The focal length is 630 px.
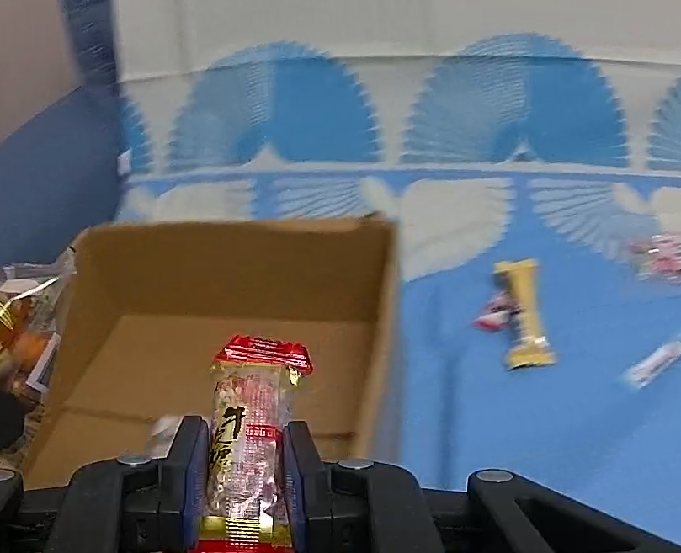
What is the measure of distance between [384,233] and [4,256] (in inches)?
14.16

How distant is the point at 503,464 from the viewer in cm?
43.0

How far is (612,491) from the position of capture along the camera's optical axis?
393 millimetres

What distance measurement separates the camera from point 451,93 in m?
0.695

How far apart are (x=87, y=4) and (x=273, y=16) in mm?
256

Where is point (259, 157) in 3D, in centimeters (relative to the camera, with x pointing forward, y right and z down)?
(73.6, -9.4, -14.1)

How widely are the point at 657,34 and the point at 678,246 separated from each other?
0.251m

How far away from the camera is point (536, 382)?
493 mm

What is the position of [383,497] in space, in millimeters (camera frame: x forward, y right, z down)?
(88, 7, 32)

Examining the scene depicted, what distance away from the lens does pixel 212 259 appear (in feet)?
1.764

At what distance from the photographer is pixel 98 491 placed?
82 millimetres

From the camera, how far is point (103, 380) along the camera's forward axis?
515mm

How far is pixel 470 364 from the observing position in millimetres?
522

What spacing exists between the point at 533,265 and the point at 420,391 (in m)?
0.172

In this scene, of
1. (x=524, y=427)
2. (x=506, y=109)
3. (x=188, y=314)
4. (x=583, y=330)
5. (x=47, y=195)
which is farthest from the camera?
(x=506, y=109)

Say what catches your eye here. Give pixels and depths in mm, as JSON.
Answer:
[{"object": "small white sachet", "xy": [662, 358], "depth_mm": 487}, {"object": "small red-ended candy bar", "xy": [249, 438], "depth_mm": 130}, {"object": "yellow bar", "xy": [527, 321], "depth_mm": 528}]

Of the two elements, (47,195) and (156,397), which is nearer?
(156,397)

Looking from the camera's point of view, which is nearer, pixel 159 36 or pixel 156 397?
pixel 156 397
